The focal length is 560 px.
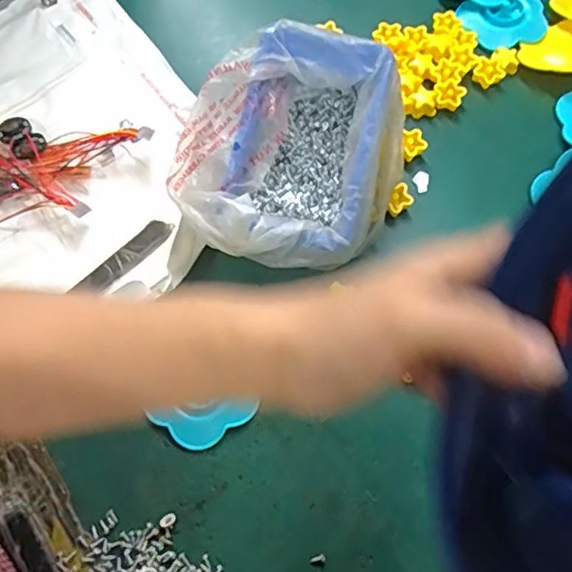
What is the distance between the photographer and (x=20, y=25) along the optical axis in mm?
529

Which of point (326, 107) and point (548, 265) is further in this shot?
point (326, 107)

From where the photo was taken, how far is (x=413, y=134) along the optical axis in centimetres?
46.2

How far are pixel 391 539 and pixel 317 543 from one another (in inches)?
1.86

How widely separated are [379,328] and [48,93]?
0.430 metres

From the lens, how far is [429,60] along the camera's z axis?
0.498 meters

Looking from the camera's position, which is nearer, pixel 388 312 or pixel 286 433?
pixel 388 312

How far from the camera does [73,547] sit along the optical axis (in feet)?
1.168

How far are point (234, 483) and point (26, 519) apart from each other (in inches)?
5.29

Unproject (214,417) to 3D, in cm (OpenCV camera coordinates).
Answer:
(-4.9, 9.0, 38.2)

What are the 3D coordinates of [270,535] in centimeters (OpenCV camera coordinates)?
(-1.0, 16.2, 36.1)

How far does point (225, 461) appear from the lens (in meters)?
0.379

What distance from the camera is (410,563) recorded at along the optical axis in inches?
13.69

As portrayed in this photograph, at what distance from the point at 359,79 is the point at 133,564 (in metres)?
0.358

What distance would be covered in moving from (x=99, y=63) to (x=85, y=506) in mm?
369

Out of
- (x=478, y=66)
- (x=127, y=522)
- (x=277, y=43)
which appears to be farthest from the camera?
(x=478, y=66)

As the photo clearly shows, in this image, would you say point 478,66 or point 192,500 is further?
point 478,66

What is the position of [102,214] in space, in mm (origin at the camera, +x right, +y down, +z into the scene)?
(-156, -61, 472)

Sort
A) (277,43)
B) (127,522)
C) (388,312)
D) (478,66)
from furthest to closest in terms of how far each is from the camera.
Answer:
(478,66) → (277,43) → (127,522) → (388,312)

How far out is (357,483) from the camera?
370mm

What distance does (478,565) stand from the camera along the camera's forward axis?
0.218m

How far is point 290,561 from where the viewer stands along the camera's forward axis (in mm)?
355

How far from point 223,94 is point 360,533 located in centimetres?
31.0
